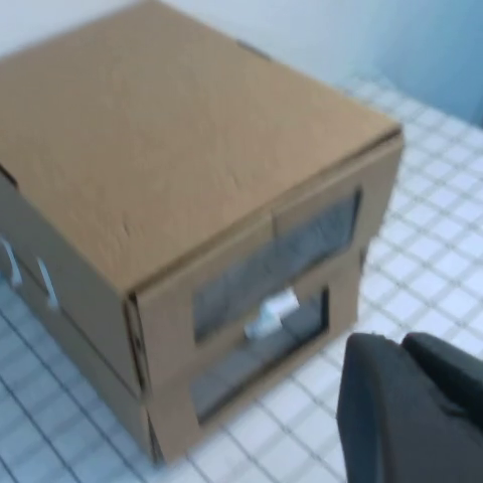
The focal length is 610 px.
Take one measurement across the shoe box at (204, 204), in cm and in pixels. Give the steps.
True size ≈ 43.1 cm
Opposite edges: (71, 30), (316, 351)
Size in the image = √((316 - 71)² + (351 - 30)²) = 404 px
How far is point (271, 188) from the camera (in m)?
0.455
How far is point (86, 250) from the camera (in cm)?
43.2
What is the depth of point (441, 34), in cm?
107.1
